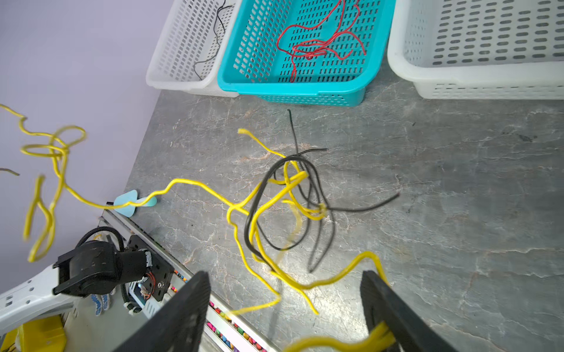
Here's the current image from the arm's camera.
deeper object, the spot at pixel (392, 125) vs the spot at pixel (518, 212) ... the spot at pixel (392, 125)
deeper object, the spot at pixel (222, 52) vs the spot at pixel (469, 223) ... the spot at pixel (222, 52)
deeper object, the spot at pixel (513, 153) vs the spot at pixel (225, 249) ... the spot at pixel (225, 249)
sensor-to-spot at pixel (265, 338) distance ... 31.3 cm
